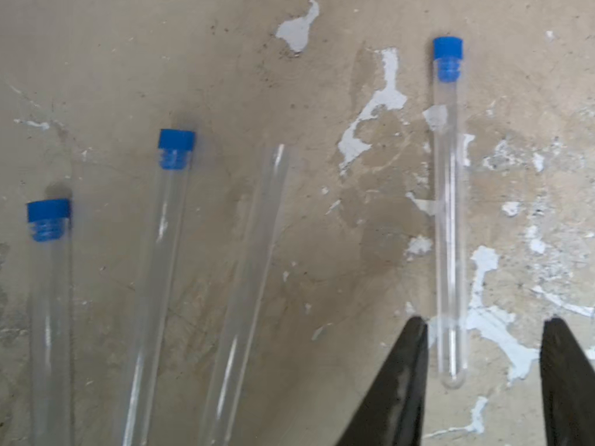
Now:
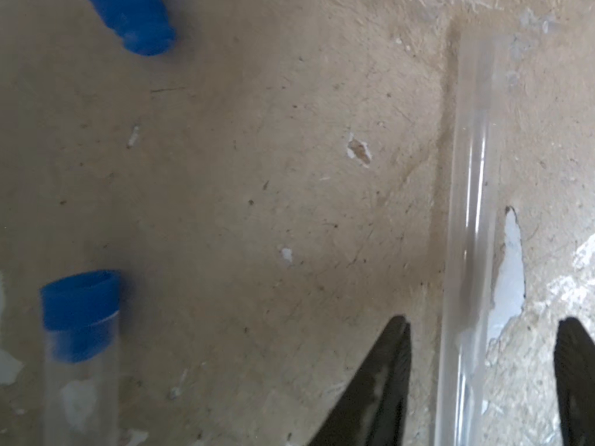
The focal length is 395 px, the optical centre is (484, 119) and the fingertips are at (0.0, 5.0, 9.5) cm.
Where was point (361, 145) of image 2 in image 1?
out of view
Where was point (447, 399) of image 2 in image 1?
out of view
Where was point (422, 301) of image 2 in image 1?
out of view
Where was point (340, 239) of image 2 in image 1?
[580, 24]
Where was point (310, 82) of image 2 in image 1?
out of view
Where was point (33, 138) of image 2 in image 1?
out of view
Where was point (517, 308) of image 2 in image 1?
out of view
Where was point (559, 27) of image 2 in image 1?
out of view
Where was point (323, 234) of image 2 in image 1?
[570, 22]
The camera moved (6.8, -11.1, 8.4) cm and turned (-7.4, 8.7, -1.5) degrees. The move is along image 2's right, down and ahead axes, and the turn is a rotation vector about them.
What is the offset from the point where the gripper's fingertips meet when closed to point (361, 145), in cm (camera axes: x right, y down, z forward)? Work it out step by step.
In image 1: out of view, so can't triangulate
Depth ≈ 12.8 cm
Right of the camera = (x - centre x) * depth / focal length = (361 - 484) * 12.8 / 395 = -4.0 cm
Down from the camera = (y - centre y) * depth / focal length = (145 - 119) * 12.8 / 395 = 0.8 cm
Offset = (right, down, depth) - fingertips = (-4.0, 0.8, 12.8) - (0.0, 5.0, 9.5) = (-4.0, -4.2, 3.3) cm
Between the fingers? no
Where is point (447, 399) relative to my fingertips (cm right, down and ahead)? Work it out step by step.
In image 1: out of view, so can't triangulate
Depth ≈ 12.8 cm
Right of the camera ≈ -1.2 cm
Down from the camera ≈ 8.5 cm
Offset = (right, down, depth) - fingertips = (-1.2, 8.5, 12.8) - (0.0, 5.0, 9.5) = (-1.2, 3.5, 3.3) cm
Between the fingers? no
